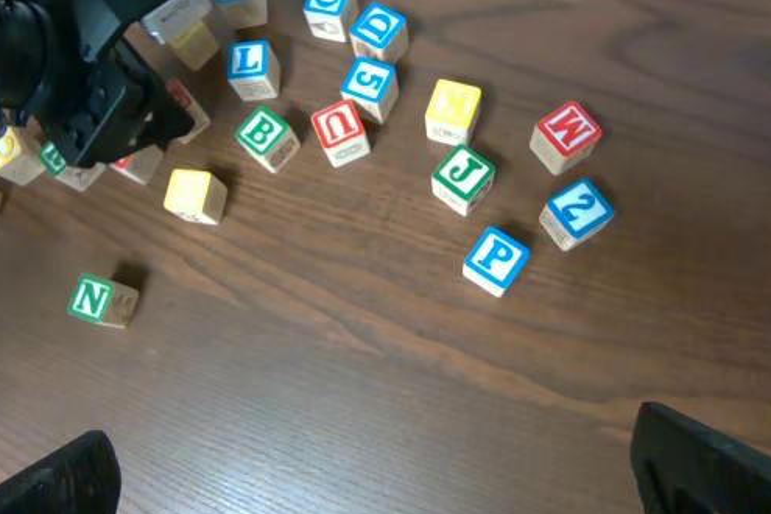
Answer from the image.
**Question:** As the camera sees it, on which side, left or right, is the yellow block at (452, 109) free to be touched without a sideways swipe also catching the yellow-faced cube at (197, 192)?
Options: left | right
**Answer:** right

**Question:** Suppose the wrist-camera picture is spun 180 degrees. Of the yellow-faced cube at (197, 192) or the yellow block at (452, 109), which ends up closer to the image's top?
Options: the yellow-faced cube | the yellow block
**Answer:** the yellow-faced cube

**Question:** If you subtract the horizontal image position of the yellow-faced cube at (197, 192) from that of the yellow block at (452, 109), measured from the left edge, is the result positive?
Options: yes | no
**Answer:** yes

